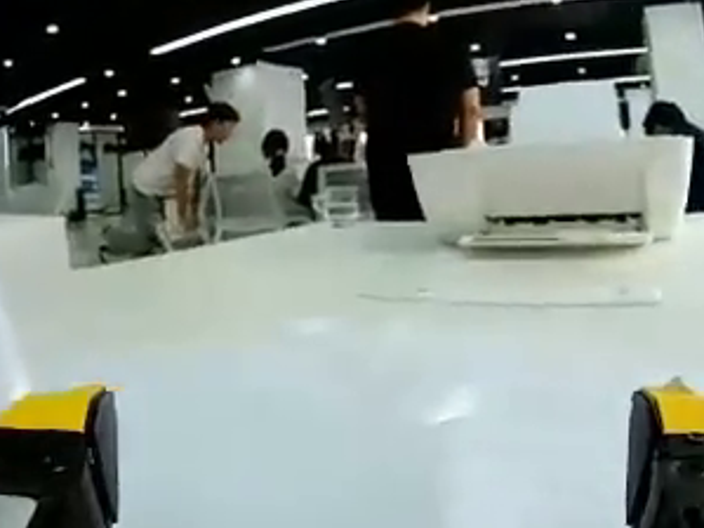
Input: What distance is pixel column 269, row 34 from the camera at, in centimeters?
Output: 506.4 cm
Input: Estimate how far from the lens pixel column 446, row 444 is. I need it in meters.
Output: 0.217 m
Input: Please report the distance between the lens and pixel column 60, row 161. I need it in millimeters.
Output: 4471 mm
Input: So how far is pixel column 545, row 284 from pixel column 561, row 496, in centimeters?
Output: 33.6 cm
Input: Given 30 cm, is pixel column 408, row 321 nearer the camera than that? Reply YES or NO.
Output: NO
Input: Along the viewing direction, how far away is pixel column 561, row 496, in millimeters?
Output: 164 mm
